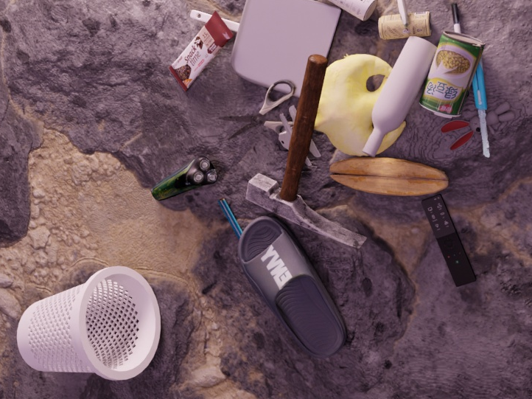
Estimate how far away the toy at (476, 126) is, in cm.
105.9
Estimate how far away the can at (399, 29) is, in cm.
107.7
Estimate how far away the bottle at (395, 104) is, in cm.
105.8
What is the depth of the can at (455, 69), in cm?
103.8
